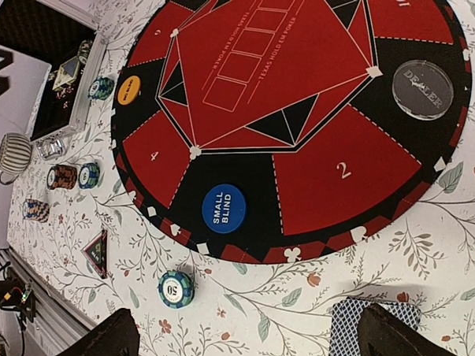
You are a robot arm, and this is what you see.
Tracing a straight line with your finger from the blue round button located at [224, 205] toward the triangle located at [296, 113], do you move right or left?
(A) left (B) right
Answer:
B
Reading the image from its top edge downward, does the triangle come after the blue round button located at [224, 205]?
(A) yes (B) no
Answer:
B
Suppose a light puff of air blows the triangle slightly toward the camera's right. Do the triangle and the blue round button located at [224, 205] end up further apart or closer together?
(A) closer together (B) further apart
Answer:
B
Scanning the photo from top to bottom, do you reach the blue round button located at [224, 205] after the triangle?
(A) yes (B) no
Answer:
A
